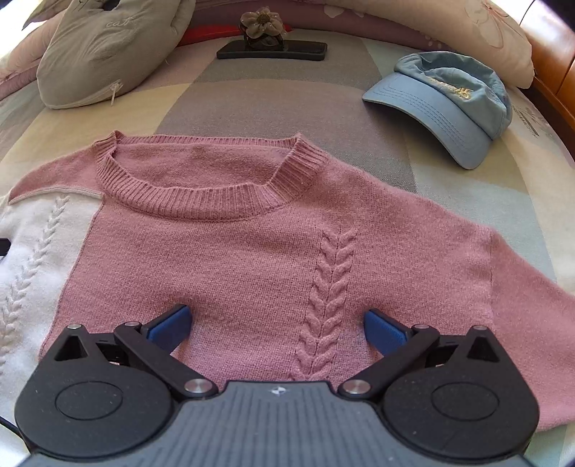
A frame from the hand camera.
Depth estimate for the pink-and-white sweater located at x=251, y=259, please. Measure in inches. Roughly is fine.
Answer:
Depth: 6 in.
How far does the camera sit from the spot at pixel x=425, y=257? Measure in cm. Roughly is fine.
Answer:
16 cm or so.
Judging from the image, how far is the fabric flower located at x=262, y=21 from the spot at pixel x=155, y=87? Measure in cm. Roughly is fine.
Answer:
Around 18 cm, point to point.
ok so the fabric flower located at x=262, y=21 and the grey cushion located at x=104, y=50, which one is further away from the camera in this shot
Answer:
The fabric flower is the more distant one.
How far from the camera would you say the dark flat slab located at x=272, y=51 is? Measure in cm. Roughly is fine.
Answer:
It's roughly 31 cm from the lens.
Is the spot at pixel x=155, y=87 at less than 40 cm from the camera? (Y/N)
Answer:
Y.
